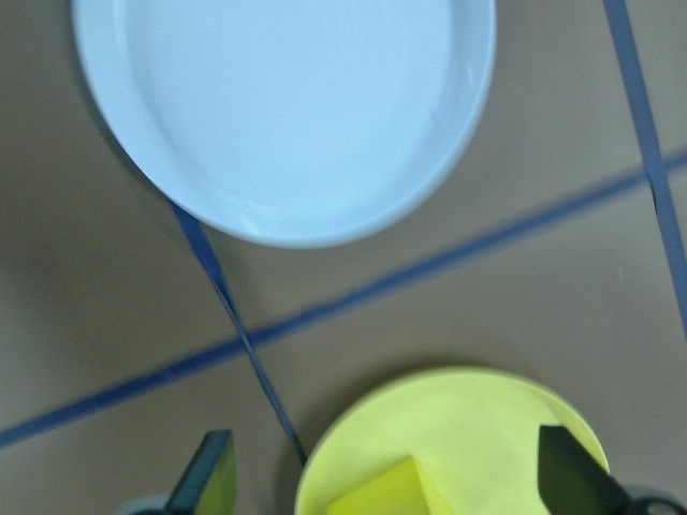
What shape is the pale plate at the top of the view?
The pale plate is round.
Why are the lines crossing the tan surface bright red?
The lines crossing the surface are actually blue, not red.
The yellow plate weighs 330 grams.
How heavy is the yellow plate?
330 grams.
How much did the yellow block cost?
Can't tell from the photo.
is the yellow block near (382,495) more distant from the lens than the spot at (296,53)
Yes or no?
Yes.
